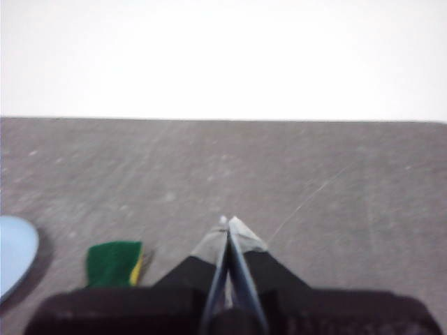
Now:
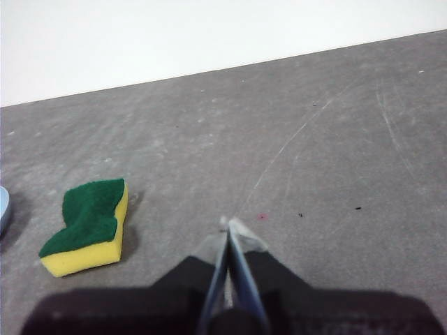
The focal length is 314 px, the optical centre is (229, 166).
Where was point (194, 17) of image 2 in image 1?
[217, 73]
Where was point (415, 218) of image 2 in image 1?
hidden
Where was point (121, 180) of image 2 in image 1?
[139, 243]
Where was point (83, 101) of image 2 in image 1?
[102, 129]
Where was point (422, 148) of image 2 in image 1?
[394, 255]
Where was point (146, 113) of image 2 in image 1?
[161, 158]
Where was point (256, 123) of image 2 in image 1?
[259, 193]
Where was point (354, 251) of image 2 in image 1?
out of view
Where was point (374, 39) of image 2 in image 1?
[374, 119]
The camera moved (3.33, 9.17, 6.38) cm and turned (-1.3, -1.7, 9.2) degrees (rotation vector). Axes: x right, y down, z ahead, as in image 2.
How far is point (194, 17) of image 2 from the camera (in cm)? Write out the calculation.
Match in image 1: (217, 73)
Lens distortion: small
With the camera's turn undone = (217, 73) rotated by (1.3, 1.7, -9.2) degrees = (211, 68)
Parallax in y = 68 − 17 = 51 px
Pixels from centre = 68 − 166 = -98 px
Depth = (focal length × move down − pixels from centre × move ahead) / parallax = (314 × 9.17 − (-98) × 6.38) / 51 = (2879.38 − (-625.24)) / 51 = 3504.62 / 51 = 68.7 cm
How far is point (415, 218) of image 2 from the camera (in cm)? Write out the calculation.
Match in image 1: hidden, so can't triangulate
Estimated depth ≈ 27.4 cm
